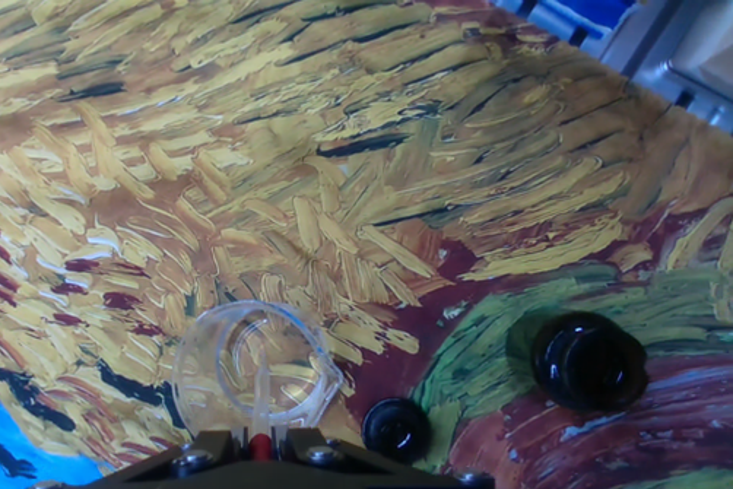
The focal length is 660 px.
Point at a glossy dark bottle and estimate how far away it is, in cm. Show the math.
Pixel: (573, 351)
Edges: (577, 313), (577, 409)
Apparent span = 409 - 313 = 96 px
Physical span ~ 5.2 cm
Depth = focal length * physical span / apparent span = 660 * 5.2 / 96 = 35.8 cm
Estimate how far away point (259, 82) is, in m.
0.467
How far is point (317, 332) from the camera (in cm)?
45.2
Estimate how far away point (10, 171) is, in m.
0.487
